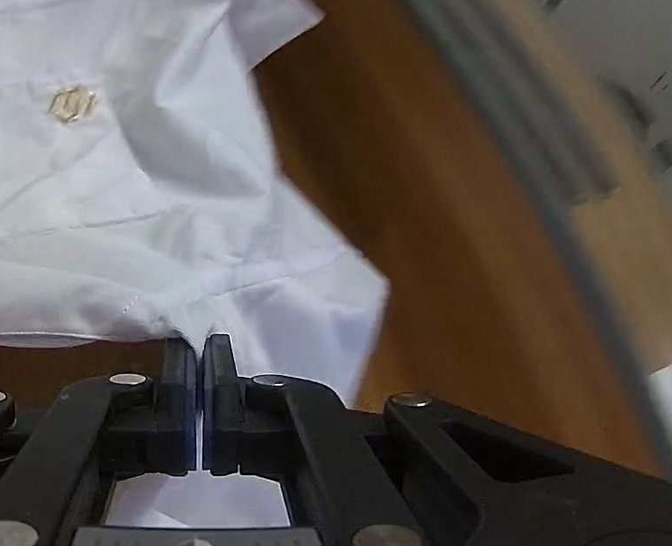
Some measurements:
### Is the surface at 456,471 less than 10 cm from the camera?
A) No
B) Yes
B

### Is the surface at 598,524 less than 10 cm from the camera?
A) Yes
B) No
A

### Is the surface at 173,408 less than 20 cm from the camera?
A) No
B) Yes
B

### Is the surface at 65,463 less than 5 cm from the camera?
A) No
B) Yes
A

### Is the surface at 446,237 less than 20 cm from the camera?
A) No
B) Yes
A

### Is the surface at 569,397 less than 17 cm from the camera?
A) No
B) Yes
A

